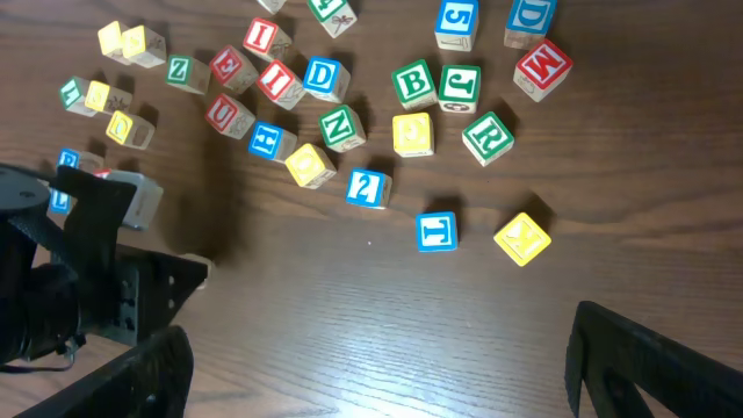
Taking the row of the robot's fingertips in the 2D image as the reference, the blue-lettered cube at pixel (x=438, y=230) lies above it.
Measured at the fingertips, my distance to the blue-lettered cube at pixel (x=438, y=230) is 21 centimeters.
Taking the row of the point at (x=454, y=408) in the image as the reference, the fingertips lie above it.
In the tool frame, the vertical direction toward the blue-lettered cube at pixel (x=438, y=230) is down.
